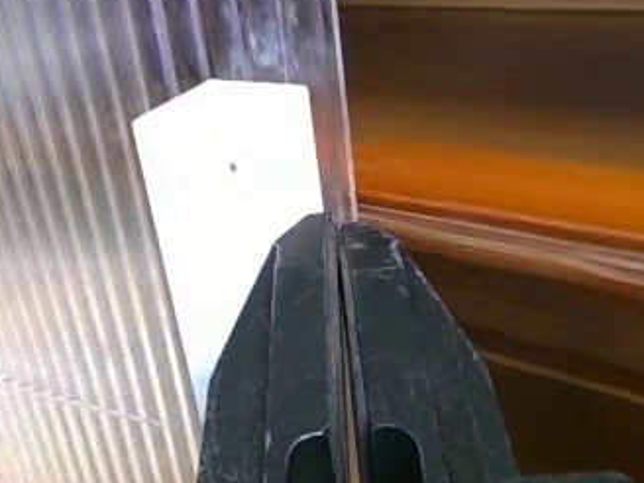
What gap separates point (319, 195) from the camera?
14.7 centimetres

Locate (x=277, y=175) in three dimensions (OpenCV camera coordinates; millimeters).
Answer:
(-8, -12, 143)

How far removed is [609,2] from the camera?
140 mm

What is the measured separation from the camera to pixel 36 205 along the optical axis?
20.5cm

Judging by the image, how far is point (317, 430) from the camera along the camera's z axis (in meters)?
0.073

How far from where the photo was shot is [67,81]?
173 millimetres

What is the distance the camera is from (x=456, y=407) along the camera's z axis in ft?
0.252

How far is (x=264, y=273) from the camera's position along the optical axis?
0.098m

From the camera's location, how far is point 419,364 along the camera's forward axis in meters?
0.081

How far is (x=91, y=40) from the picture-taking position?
6.35 inches

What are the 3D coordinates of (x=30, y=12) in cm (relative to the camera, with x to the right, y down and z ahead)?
(-6.8, -5.3, 17.1)

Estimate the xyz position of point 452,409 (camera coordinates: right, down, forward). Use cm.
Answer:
(1.2, 1.6, 7.6)
